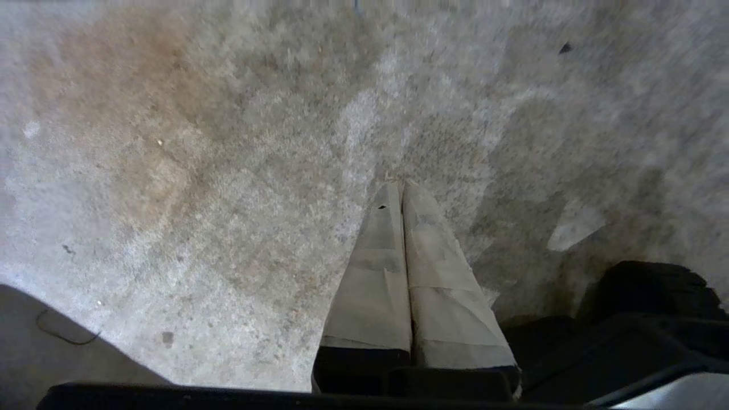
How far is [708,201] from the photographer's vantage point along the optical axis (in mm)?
463

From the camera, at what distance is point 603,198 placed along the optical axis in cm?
46.9

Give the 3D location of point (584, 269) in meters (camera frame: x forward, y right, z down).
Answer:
(0.496, 0.298, 0.079)

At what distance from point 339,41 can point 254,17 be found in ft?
0.34

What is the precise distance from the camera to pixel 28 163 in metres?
0.50

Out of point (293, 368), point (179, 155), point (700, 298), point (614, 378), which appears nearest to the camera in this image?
point (614, 378)

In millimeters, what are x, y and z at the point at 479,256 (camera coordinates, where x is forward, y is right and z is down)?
(498, 156, 61)

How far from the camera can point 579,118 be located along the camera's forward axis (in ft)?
1.46

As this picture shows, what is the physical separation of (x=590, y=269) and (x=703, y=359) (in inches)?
9.74

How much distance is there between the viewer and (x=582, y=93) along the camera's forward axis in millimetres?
436

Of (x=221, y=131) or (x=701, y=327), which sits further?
(x=221, y=131)

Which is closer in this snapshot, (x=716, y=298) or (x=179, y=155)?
(x=716, y=298)

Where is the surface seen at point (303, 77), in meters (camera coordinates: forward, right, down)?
(0.447, -0.075, -0.164)

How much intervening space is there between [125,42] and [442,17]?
15.16 inches

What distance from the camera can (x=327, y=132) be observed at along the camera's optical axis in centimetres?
46.4

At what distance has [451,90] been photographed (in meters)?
0.44

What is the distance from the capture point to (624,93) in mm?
434

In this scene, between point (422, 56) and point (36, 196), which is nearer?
point (422, 56)

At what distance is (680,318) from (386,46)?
401 millimetres

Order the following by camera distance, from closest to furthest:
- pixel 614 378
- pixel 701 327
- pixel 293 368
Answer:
pixel 614 378 → pixel 701 327 → pixel 293 368

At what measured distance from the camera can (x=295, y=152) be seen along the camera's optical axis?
47.3 centimetres

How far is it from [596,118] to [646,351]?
28.2 cm

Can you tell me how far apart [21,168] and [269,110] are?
0.36 meters
